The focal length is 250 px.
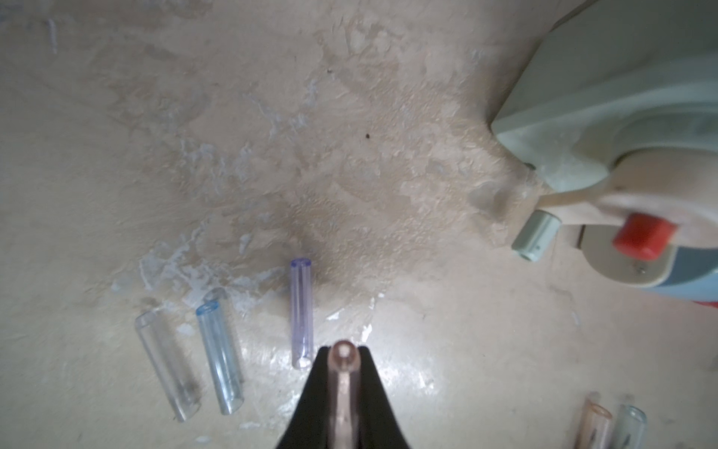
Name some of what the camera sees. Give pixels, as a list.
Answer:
- pinkish clear cap (344, 392)

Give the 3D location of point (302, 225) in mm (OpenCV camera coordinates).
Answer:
(-21, 3, 116)

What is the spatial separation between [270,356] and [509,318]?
0.12 meters

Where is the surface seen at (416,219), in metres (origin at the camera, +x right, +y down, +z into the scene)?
(0.034, 0.001, 0.122)

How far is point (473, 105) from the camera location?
12.0 cm

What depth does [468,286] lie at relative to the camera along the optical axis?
5.08 inches

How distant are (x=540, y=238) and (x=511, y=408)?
99 millimetres

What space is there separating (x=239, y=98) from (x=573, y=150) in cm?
13.2

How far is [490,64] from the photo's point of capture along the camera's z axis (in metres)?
0.12

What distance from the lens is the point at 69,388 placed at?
111 millimetres

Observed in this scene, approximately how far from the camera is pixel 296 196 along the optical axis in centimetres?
11.4

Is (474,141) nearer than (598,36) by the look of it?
No

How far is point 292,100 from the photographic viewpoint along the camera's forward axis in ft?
0.36

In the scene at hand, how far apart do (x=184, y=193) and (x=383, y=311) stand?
0.10 m

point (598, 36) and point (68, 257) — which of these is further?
point (68, 257)

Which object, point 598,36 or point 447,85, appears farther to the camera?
point 447,85

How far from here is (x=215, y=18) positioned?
4.09 inches

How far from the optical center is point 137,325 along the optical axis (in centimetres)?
10.9
